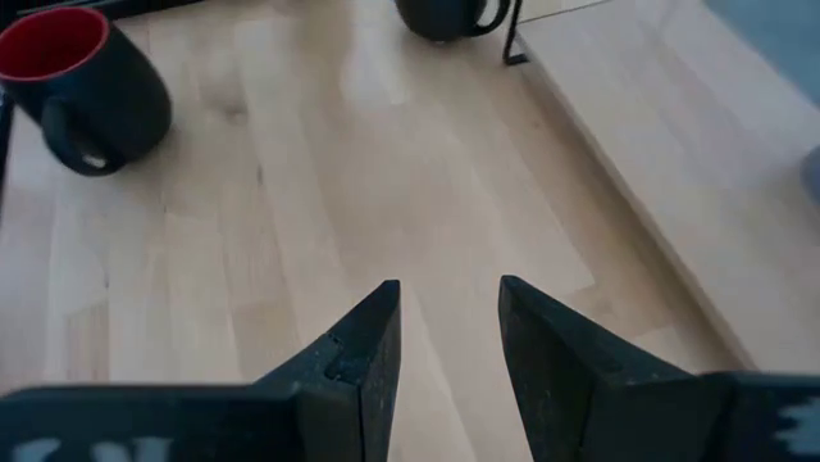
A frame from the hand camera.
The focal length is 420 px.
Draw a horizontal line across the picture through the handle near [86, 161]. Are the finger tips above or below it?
below
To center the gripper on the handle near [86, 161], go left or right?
left
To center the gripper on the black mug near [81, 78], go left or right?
left
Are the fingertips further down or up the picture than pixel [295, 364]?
up
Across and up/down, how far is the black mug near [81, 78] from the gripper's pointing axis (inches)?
left 10.1in / up 2.1in
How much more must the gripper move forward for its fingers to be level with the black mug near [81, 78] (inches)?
9.1in
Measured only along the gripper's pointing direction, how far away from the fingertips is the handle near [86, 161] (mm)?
230mm
